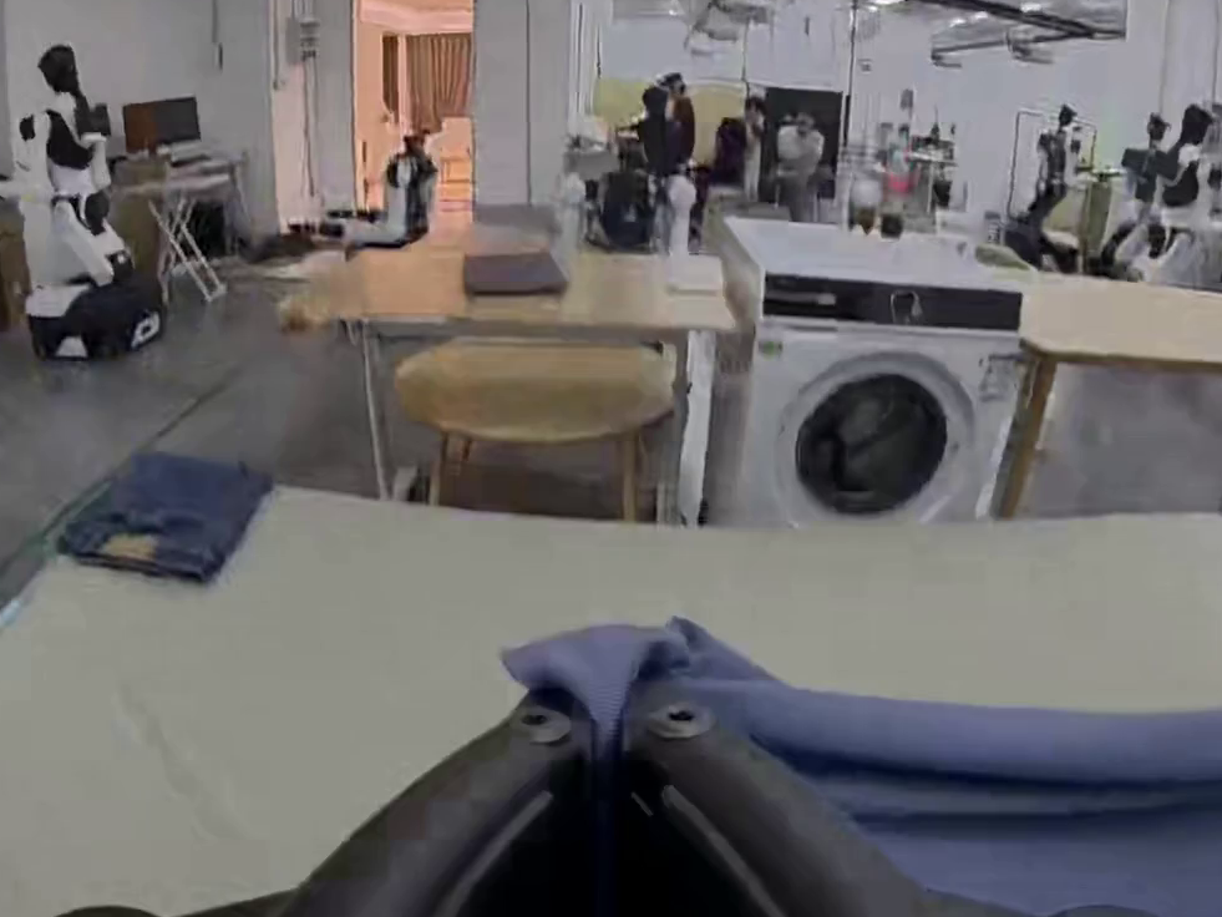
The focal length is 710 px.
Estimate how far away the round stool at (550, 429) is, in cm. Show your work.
Real span ≈ 52.5 cm
Edge pixels: (416, 422), (640, 434)
Span in pixels = √((640 − 416)² + (434 − 422)²) = 224 px
Depth = focal length × real span ÷ span in pixels = 710 × 52.5 ÷ 224 = 166.4 cm
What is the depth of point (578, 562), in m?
0.92
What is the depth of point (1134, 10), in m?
4.72
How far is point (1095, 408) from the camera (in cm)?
282.1
